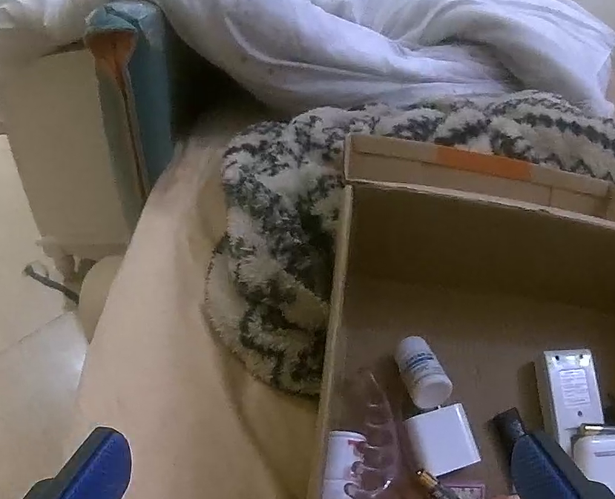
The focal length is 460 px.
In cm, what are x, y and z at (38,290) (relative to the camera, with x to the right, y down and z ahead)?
(-68.9, 8.8, 102.5)

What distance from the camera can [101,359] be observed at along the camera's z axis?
336 mm

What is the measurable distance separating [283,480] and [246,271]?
146mm

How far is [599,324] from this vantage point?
32.7 cm

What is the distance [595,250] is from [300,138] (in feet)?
0.969

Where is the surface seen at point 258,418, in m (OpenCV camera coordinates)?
(-0.034, 0.115, 0.297)

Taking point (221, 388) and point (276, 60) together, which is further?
point (276, 60)

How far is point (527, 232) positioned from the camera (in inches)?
10.84

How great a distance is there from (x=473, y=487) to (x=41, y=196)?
37.71 inches

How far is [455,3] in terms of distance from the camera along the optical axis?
65.3 cm

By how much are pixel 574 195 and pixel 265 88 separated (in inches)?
15.63

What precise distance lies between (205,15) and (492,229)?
404mm

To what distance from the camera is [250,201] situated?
369 millimetres

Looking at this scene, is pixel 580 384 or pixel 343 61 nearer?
pixel 580 384

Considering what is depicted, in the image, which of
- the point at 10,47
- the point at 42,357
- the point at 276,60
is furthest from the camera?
the point at 42,357

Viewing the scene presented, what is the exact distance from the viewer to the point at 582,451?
0.787ft

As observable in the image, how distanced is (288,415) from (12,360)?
864 mm

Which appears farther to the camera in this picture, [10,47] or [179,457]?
[10,47]

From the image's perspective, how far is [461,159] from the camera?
1.419 feet

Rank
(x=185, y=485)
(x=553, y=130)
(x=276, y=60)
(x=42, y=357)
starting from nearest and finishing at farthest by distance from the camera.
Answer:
(x=185, y=485) → (x=553, y=130) → (x=276, y=60) → (x=42, y=357)

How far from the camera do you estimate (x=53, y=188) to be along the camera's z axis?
33.18 inches

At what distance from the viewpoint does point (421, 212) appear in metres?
0.279

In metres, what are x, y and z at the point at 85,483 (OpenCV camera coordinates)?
(-0.048, 0.048, 0.079)
